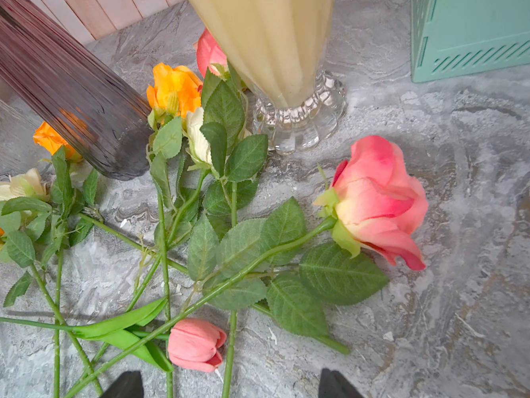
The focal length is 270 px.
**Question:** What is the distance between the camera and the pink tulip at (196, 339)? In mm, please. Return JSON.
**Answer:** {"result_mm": 209}

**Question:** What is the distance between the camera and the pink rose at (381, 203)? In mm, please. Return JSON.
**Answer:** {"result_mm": 164}

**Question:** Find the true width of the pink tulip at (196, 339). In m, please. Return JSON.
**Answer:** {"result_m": 0.039}

